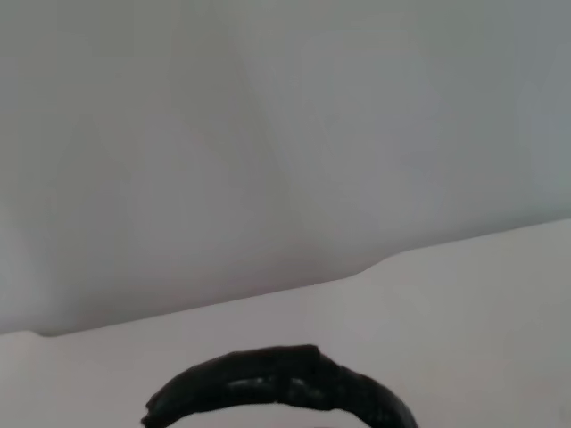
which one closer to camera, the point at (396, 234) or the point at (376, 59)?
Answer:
The point at (376, 59)
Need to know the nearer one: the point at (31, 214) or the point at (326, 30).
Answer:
The point at (326, 30)
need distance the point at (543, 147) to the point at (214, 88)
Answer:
273 millimetres
